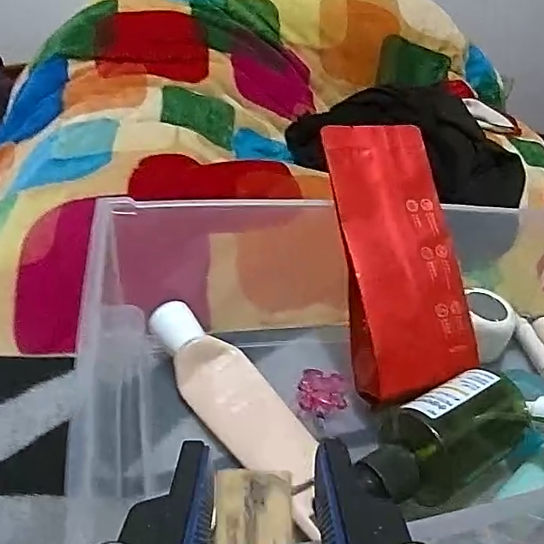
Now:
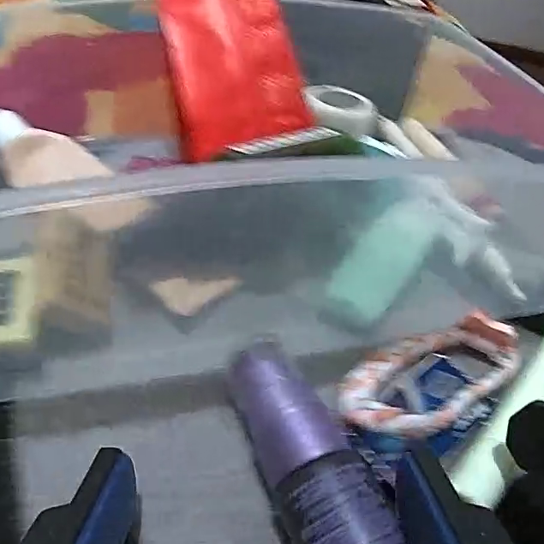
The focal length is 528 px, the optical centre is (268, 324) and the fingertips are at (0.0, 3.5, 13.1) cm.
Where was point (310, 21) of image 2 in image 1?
[466, 228]
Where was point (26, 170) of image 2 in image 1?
[199, 380]
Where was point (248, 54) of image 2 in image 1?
[422, 278]
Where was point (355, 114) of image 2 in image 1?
[502, 325]
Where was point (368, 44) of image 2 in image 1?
[510, 246]
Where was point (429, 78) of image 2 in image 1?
out of view
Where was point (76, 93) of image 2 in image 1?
[229, 276]
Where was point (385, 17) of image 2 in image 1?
[531, 223]
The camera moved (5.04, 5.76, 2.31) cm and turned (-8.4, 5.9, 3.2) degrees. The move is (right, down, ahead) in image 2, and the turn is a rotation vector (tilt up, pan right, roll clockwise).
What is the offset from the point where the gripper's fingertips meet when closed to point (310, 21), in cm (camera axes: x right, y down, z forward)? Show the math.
Same point in image 1: (466, 228)
Lens distortion: too large to triangulate
Estimated depth ~ 22.7 cm
Right of the camera ~ 2.1 cm
Down from the camera ~ -14.8 cm
From the fingertips = (right, down, depth) - fingertips = (2.1, -14.8, 22.7) - (0.0, 3.5, 13.1) = (2.1, -18.3, 9.6) cm
Between the fingers? no
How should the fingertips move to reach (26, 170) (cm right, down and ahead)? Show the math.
Same point in image 1: (199, 380)
Lens distortion: too large to triangulate
Estimated depth ~ 19.8 cm
Right of the camera ~ -10.1 cm
Down from the camera ~ -6.4 cm
From the fingertips = (right, down, depth) - fingertips = (-10.1, -6.4, 19.8) - (0.0, 3.5, 13.1) = (-10.1, -9.9, 6.7) cm
Between the fingers? no
